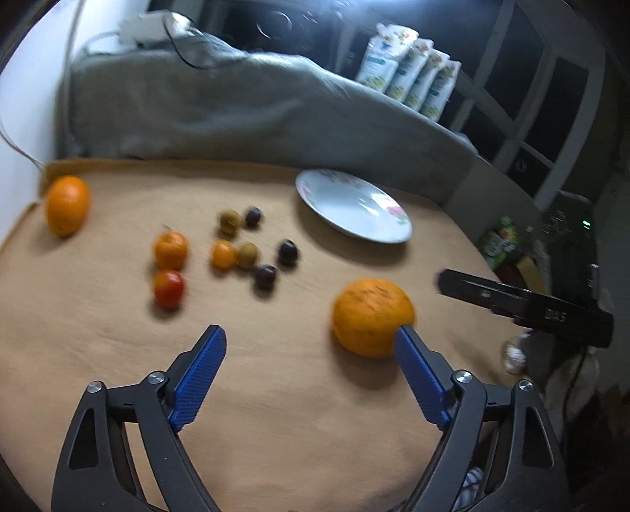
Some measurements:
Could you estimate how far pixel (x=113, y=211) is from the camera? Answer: 8.6 in
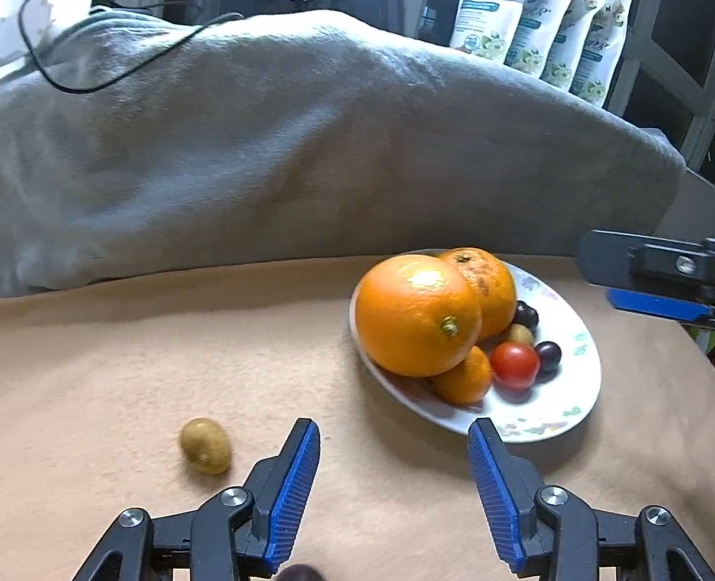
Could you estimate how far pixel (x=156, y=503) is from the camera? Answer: 5.5 in
